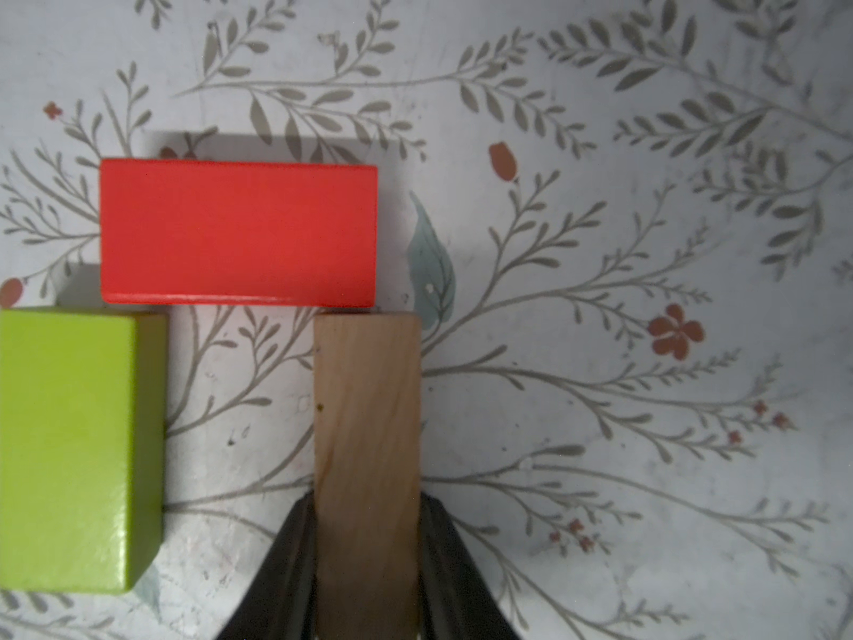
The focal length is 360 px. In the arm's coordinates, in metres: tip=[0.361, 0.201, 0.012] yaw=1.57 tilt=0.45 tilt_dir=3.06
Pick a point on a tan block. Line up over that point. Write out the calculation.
Tan block: at (367, 443)
Spot straight below the gripper: (375, 518)
Offset right in the picture ~ -0.002 m
Offset up in the picture ~ 0.024 m
Picture right, in the arm's axes = (cos(yaw), sin(yaw)) = (cos(1.57), sin(1.57)) = (0.001, 1.000)
Picture up, in the arm's axes = (-sin(yaw), cos(yaw)) = (-1.000, 0.001)
Move = offset right * picture right + offset up * picture up = -0.002 * (0.001, 1.000) + 0.024 * (-1.000, 0.001) = (-0.024, -0.002) m
New position = tip + move = (0.361, 0.201) + (-0.024, -0.002) = (0.337, 0.199) m
Length of the move = sqrt((-0.024)**2 + (-0.002)**2) = 0.024 m
Lined up before moving (within 0.02 m)? 0.024 >= 0.02, so no
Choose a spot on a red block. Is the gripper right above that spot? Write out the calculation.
Red block: at (239, 232)
Spot straight below the gripper: (375, 518)
Offset right in the picture ~ -0.030 m
Offset up in the picture ~ 0.067 m
Picture right, in the arm's axes = (cos(yaw), sin(yaw)) = (cos(1.57), sin(1.57)) = (0.001, 1.000)
Picture up, in the arm's axes = (-sin(yaw), cos(yaw)) = (-1.000, 0.001)
Move = offset right * picture right + offset up * picture up = -0.030 * (0.001, 1.000) + 0.067 * (-1.000, 0.001) = (-0.067, -0.030) m
New position = tip + move = (0.361, 0.201) + (-0.067, -0.030) = (0.294, 0.171) m
Length of the move = sqrt((-0.067)**2 + (-0.030)**2) = 0.073 m
Lined up (within 0.02 m)? 0.073 >= 0.02, so no
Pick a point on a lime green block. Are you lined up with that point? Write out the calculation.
Lime green block: at (77, 448)
Spot straight below the gripper: (375, 518)
Offset right in the picture ~ -0.067 m
Offset up in the picture ~ 0.023 m
Picture right, in the arm's axes = (cos(yaw), sin(yaw)) = (cos(1.57), sin(1.57)) = (0.001, 1.000)
Picture up, in the arm's axes = (-sin(yaw), cos(yaw)) = (-1.000, 0.001)
Move = offset right * picture right + offset up * picture up = -0.067 * (0.001, 1.000) + 0.023 * (-1.000, 0.001) = (-0.023, -0.067) m
New position = tip + move = (0.361, 0.201) + (-0.023, -0.067) = (0.338, 0.134) m
Length of the move = sqrt((-0.023)**2 + (-0.067)**2) = 0.071 m
Lined up (within 0.02 m)? 0.071 >= 0.02, so no
